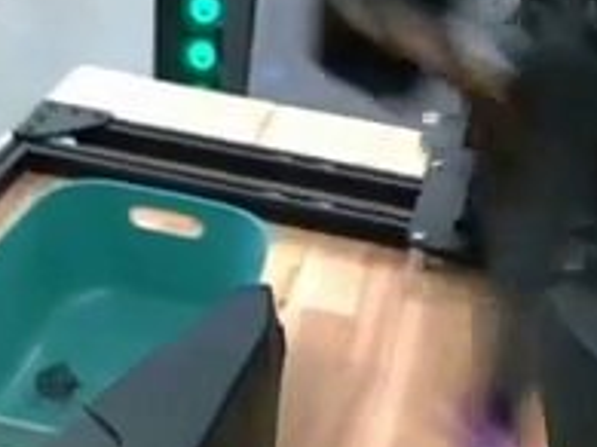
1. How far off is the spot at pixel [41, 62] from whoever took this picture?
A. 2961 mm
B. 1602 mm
A.
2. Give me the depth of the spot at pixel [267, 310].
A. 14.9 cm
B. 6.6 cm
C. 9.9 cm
C.
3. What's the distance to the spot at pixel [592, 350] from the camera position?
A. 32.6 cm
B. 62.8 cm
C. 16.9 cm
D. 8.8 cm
D.
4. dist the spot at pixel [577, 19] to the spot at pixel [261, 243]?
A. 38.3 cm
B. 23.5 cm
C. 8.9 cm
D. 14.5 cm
A.
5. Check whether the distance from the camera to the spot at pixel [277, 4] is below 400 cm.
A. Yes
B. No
A.
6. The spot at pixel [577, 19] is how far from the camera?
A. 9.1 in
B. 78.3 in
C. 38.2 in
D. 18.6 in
A.
